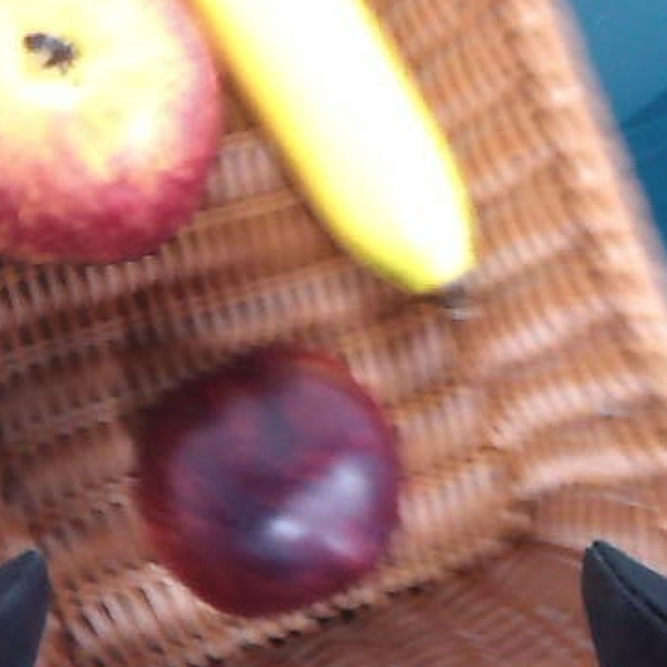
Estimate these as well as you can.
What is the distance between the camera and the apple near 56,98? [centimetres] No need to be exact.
17 cm.
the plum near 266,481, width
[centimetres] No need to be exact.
6 cm.
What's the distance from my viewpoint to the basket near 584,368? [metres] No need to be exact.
0.21 m.
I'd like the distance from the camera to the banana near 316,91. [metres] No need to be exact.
0.21 m.
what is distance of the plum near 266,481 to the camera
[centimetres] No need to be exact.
17 cm.
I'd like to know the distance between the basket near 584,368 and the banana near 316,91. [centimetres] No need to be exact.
10 cm.
